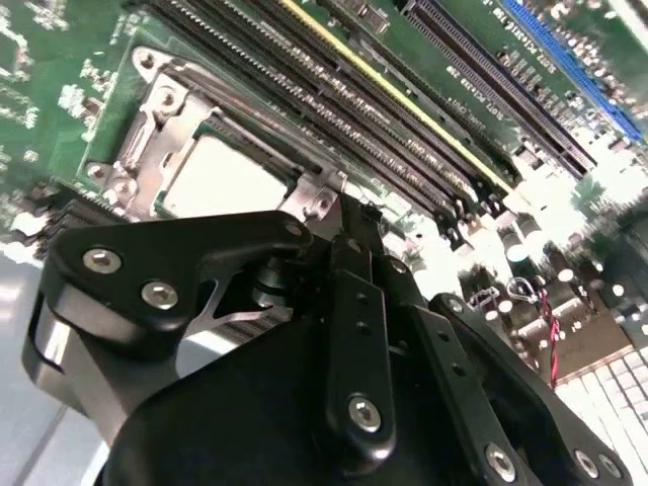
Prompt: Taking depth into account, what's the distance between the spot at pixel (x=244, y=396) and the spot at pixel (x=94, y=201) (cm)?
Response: 14.9

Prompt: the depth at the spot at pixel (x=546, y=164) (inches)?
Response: 5.9

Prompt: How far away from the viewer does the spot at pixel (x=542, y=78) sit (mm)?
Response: 133

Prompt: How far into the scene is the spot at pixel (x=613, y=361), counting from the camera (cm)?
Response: 16.5

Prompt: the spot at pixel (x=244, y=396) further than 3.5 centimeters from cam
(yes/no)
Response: Yes

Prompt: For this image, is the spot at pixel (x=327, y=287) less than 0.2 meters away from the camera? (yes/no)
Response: Yes

